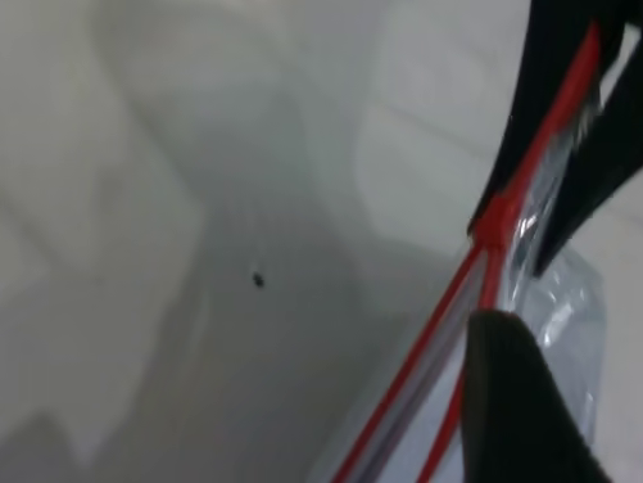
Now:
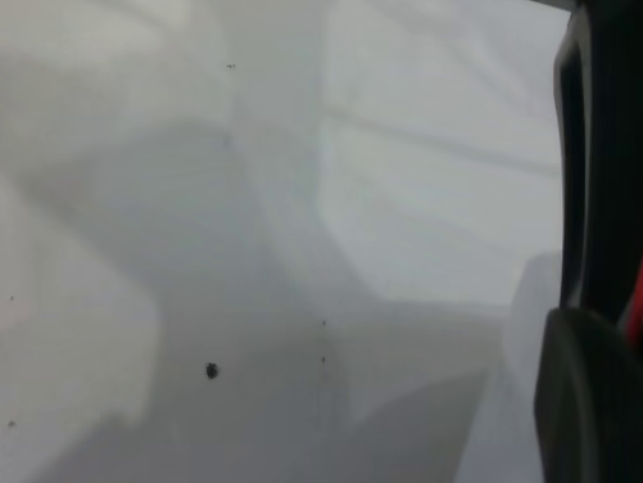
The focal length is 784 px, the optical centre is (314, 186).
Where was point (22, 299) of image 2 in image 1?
[123, 194]
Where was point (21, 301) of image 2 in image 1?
[122, 195]
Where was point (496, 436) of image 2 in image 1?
hidden
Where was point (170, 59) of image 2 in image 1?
[257, 30]
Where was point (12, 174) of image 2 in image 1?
[125, 95]
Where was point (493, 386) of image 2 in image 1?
hidden
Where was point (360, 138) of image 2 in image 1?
[408, 125]
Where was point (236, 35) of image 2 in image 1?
[314, 20]
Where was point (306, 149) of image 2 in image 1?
[361, 125]
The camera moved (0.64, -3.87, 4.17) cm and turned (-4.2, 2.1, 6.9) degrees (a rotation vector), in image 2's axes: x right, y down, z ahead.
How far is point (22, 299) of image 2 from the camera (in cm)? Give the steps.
Same point in image 1: (123, 194)
Lens distortion: small
Corrected for the turn = (123, 194) rotated by (4.2, -2.1, -6.9) degrees = (91, 161)
Shift in y = 161 - 299 = -138 px
Pixels from centre = 161 - 186 = -25 px
Depth = (focal length * move down - pixels from centre * move ahead) / shift = (784 * (-3.87) - (-25) * 4.17) / (-138) = (-3034.08 - (-104.25)) / (-138) = -2929.83 / (-138) = 21.2 cm
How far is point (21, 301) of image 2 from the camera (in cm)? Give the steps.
Same point in image 1: (122, 195)
Lens distortion: small
Corrected for the turn = (122, 195) rotated by (4.2, -2.1, -6.9) degrees = (90, 162)
Shift in y = 162 - 301 = -139 px
Pixels from centre = 162 - 186 = -24 px
Depth = (focal length * move down - pixels from centre * move ahead) / shift = (784 * (-3.87) - (-24) * 4.17) / (-139) = (-3034.08 - (-100.08)) / (-139) = -2934 / (-139) = 21.1 cm
